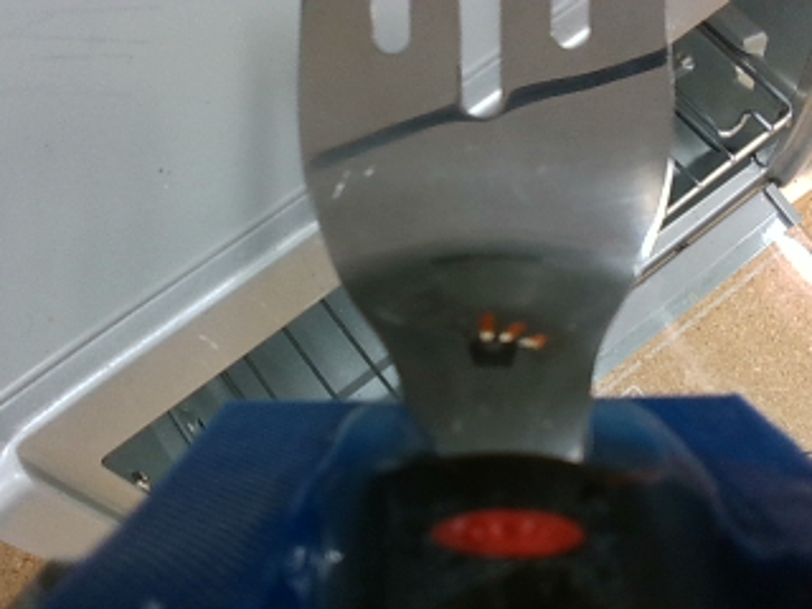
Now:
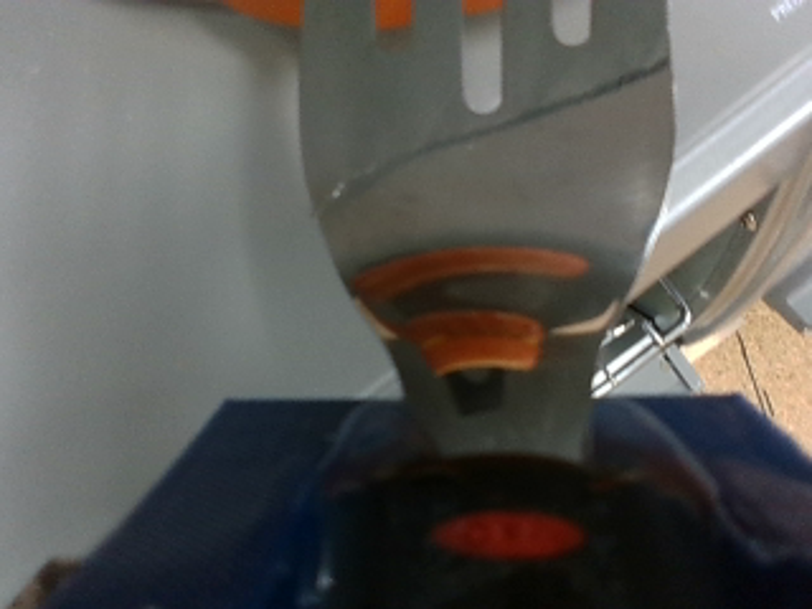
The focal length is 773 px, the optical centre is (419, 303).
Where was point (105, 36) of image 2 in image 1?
out of view
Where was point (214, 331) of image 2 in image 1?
out of view
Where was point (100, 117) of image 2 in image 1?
out of view
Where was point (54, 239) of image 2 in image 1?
out of view
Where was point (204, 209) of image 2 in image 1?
out of view
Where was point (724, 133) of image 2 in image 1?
out of view
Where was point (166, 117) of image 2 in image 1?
out of view
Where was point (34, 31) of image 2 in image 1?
out of view
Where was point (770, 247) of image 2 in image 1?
out of view
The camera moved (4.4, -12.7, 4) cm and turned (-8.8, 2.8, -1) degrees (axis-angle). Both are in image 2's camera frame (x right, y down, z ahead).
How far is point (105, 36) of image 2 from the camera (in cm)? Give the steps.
In image 1: out of view, so can't triangulate
Estimated depth ≈ 16.0 cm
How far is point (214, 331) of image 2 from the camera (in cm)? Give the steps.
In image 1: out of view, so can't triangulate
Estimated depth ≈ 14.8 cm
